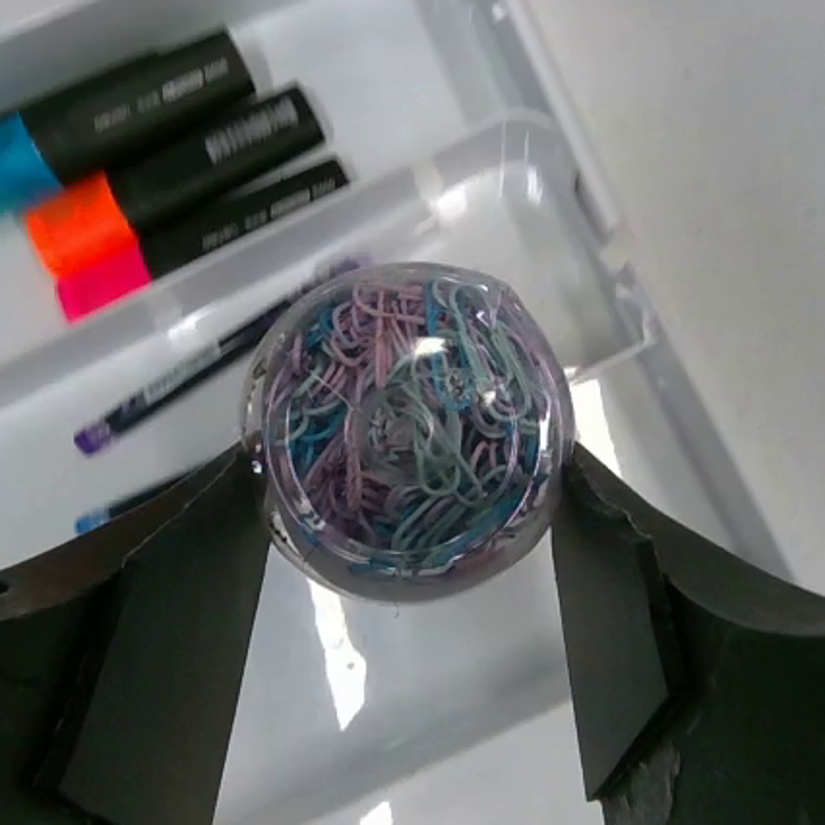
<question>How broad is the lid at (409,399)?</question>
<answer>0.055 m</answer>
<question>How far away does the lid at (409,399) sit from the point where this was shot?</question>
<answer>0.134 m</answer>
